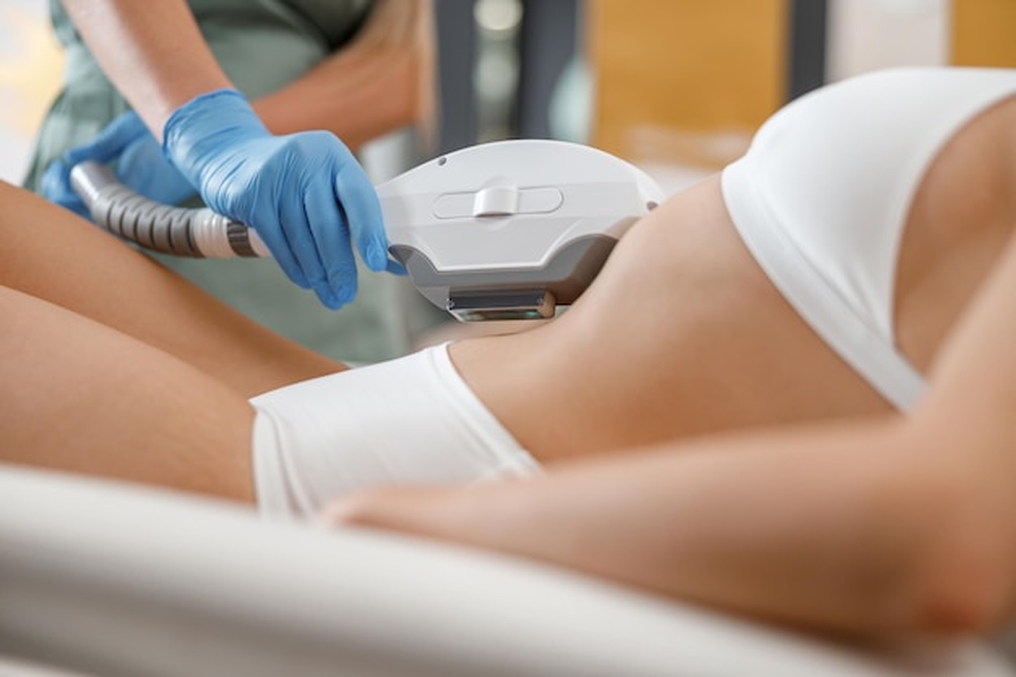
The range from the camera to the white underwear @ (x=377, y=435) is 103.1 cm.
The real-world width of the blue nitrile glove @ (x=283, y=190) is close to 8.1 cm.
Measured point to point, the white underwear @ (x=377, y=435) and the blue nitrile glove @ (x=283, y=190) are 24.9 cm apart.
